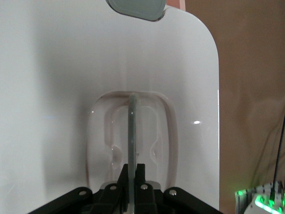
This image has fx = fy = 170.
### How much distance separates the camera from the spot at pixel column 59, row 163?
Around 0.180 metres

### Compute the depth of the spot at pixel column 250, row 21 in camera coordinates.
Around 0.544 metres

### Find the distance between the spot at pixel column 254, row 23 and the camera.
Around 0.551 metres

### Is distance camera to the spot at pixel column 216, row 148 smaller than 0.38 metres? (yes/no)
Yes

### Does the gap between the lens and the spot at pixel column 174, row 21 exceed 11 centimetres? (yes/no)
Yes

